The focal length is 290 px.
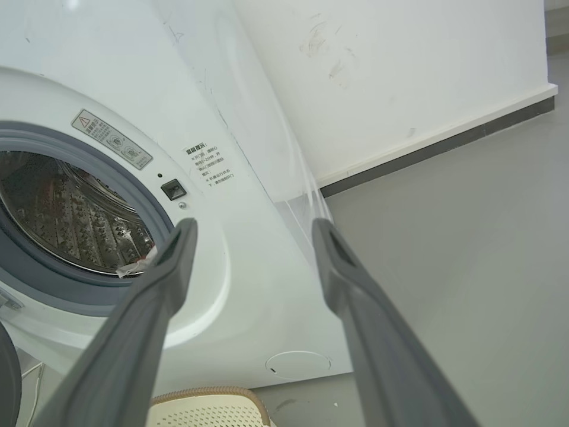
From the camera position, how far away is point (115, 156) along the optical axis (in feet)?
0.966

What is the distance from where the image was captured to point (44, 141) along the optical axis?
0.279 meters

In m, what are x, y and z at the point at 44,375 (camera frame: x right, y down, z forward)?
(-0.873, 0.597, 0.942)

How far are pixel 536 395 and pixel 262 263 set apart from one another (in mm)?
451

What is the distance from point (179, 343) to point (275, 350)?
0.164 m

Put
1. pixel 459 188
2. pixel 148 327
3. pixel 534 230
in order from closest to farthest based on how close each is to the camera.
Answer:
pixel 148 327
pixel 534 230
pixel 459 188

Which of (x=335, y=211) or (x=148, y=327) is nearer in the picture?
(x=148, y=327)

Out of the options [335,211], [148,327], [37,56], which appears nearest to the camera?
[148,327]

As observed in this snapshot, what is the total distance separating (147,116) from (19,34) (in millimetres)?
120

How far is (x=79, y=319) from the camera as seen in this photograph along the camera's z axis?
481 millimetres

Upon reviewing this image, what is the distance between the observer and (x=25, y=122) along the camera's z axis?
0.268 m

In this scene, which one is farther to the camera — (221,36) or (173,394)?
(173,394)

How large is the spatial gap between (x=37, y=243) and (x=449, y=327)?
778 mm

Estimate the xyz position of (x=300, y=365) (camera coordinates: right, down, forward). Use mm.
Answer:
(27, 271, 526)

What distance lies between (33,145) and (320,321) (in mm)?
437

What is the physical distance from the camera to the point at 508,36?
74.6cm

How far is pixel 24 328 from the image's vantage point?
467 millimetres

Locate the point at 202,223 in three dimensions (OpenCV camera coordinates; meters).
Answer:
(-0.102, 0.012, 0.351)

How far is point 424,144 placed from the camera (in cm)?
90.4

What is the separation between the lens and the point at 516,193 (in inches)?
28.24

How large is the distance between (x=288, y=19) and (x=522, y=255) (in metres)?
0.730

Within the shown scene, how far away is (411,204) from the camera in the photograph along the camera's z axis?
83.7 cm
